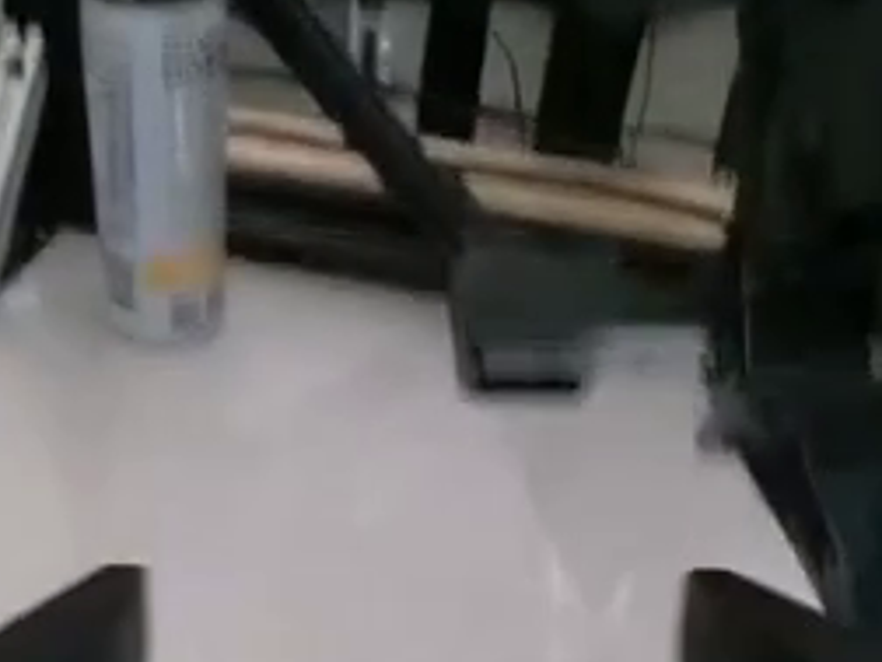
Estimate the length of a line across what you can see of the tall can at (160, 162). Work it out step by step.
Real size ≈ 5.7 cm
Endpoints: (92, 162), (225, 162)
Apparent size = 225 - 92 = 133 px
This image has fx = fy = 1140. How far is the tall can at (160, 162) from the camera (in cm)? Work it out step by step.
Depth = focal length · real size / apparent size = 1140 · 5.7 / 133 = 48.9 cm
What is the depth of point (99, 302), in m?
0.564
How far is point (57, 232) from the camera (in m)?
0.615
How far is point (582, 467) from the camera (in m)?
0.481
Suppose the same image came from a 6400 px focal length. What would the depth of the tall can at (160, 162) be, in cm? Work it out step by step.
Depth = focal length · real size / apparent size = 6400 · 5.7 / 133 = 274.3 cm
